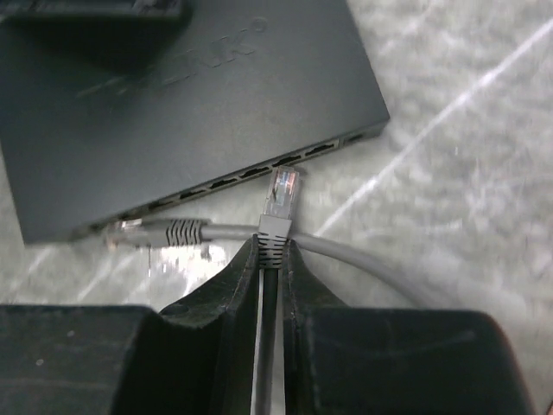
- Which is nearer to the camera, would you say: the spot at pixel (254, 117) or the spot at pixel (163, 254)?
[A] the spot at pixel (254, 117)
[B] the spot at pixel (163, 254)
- A
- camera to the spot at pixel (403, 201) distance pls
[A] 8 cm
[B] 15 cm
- B
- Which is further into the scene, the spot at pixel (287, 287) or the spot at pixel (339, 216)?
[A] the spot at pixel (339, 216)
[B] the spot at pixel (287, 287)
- A
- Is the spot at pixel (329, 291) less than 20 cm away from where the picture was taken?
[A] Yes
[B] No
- A
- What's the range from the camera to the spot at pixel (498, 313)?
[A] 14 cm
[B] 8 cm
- A
